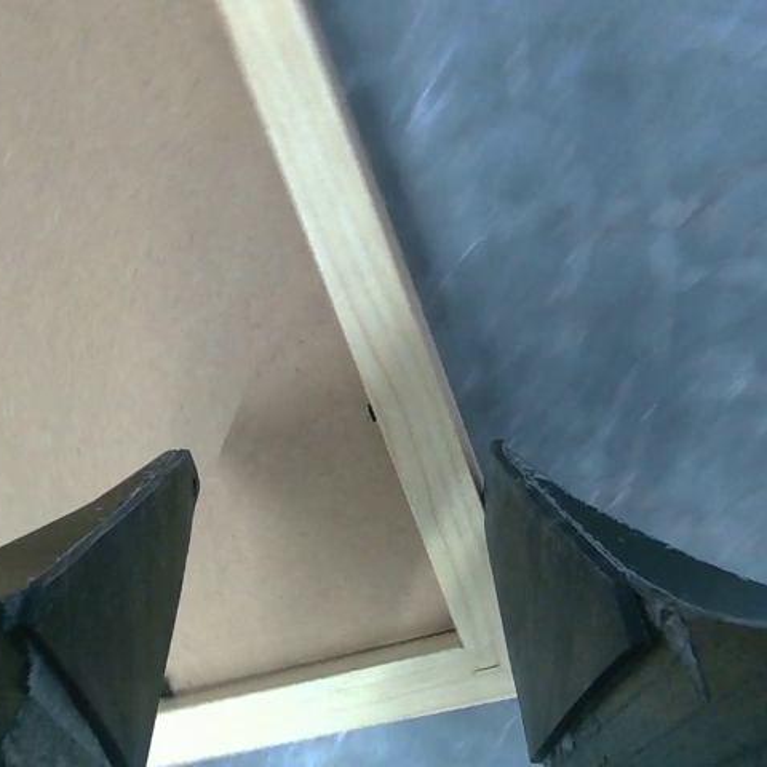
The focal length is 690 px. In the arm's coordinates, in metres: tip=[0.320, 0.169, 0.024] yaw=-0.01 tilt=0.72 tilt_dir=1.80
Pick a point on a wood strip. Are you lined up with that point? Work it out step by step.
Wood strip: pixel (325, 163)
Going straight down, the gripper lands at: (347, 448)
Error right in the picture ~ -0.004 m
Error up in the picture ~ 0.063 m
Picture right, in the arm's axes = (cos(yaw), sin(yaw)) = (cos(-0.01), sin(-0.01)) = (1.000, -0.010)
Picture up, in the arm's axes = (-sin(yaw), cos(yaw)) = (0.010, 1.000)
Move = error right * picture right + error up * picture up = -0.004 * (1.000, -0.010) + 0.063 * (0.010, 1.000) = (-0.003, 0.063) m
Goal = tip + move = (0.320, 0.169) + (-0.003, 0.063) = (0.317, 0.232) m
Distance to move = sqrt((-0.003)**2 + 0.063**2) = 0.063 m
Lined up (within 0.02 m)? 0.063 >= 0.02, so no
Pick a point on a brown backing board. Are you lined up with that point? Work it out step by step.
Brown backing board: pixel (0, 302)
Going straight down, the gripper lands at: (347, 448)
Error right in the picture ~ -0.086 m
Error up in the picture ~ 0.033 m
Picture right, in the arm's axes = (cos(yaw), sin(yaw)) = (cos(-0.01), sin(-0.01)) = (1.000, -0.010)
Picture up, in the arm's axes = (-sin(yaw), cos(yaw)) = (0.010, 1.000)
Move = error right * picture right + error up * picture up = -0.086 * (1.000, -0.010) + 0.033 * (0.010, 1.000) = (-0.086, 0.034) m
Goal = tip + move = (0.320, 0.169) + (-0.086, 0.034) = (0.234, 0.203) m
Distance to move = sqrt((-0.086)**2 + 0.034**2) = 0.092 m
Lined up (within 0.02 m)? 0.092 >= 0.02, so no
